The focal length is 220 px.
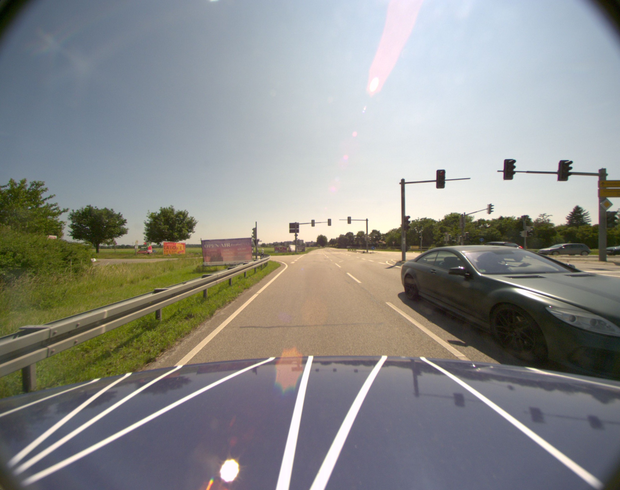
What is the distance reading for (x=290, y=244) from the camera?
56.8 metres

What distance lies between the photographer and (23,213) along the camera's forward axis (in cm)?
1304

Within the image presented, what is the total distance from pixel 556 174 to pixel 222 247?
927 inches

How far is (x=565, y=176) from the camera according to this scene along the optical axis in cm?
1465

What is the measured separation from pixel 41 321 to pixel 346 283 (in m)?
8.92

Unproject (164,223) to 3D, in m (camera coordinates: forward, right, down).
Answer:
(48.33, -32.58, -5.41)

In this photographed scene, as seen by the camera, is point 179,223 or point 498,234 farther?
point 498,234

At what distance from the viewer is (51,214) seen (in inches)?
570

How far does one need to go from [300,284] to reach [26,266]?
1050 cm

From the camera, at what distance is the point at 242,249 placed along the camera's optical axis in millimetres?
14737

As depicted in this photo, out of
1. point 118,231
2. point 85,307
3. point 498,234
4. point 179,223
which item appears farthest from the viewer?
point 498,234

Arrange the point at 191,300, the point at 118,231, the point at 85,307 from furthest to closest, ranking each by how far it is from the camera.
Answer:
1. the point at 118,231
2. the point at 85,307
3. the point at 191,300

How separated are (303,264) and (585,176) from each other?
2097cm

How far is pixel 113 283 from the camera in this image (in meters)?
9.85

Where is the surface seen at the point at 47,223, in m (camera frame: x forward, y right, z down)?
(13.70, -16.59, -1.51)

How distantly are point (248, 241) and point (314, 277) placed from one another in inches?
241

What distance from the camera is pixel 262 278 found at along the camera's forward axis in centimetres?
1057

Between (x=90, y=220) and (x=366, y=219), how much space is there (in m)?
64.6

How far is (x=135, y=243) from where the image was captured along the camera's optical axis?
37.4m

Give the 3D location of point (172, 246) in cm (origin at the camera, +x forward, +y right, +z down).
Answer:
(4332, -2764, -23)

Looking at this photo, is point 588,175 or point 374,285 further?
point 588,175

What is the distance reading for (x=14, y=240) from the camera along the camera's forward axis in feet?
29.3
